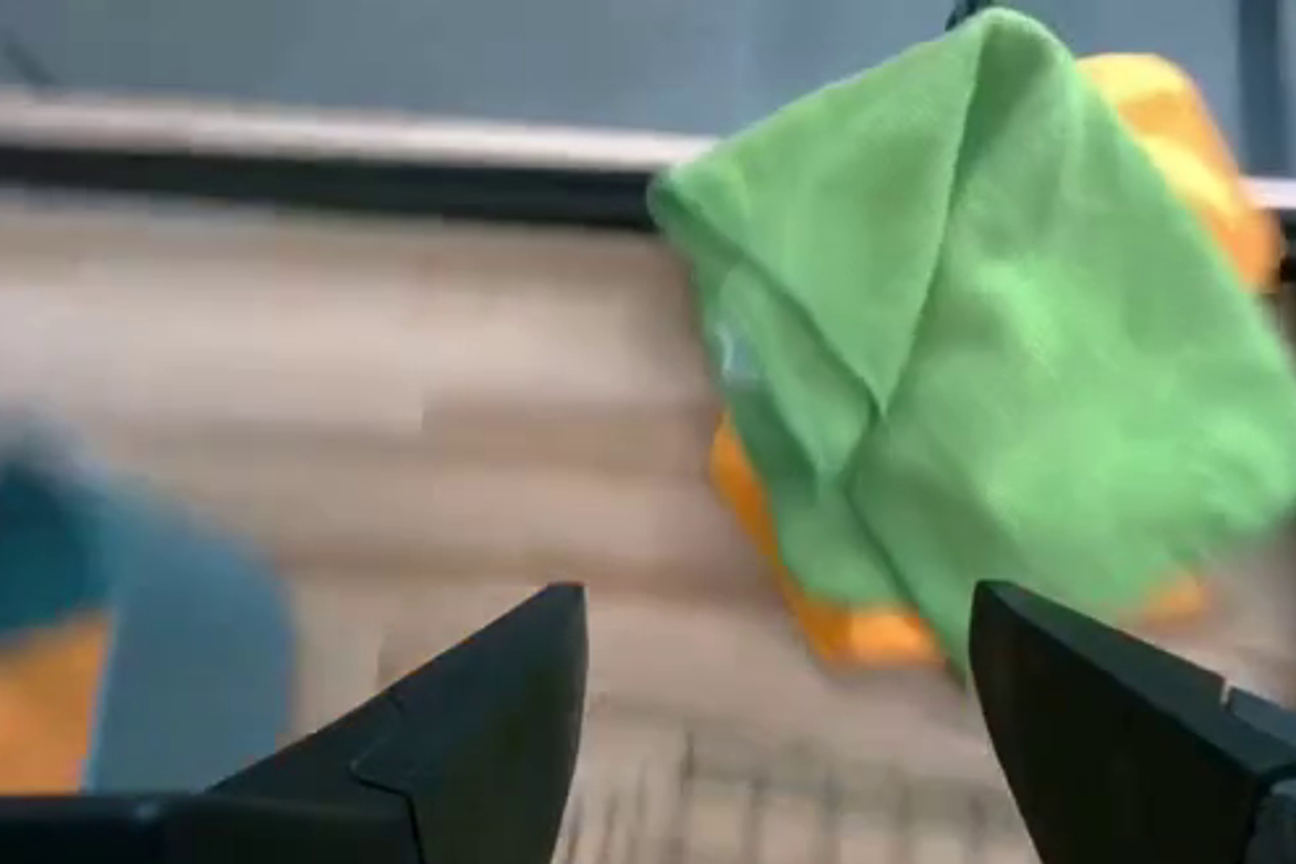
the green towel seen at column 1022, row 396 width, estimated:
0.171 m
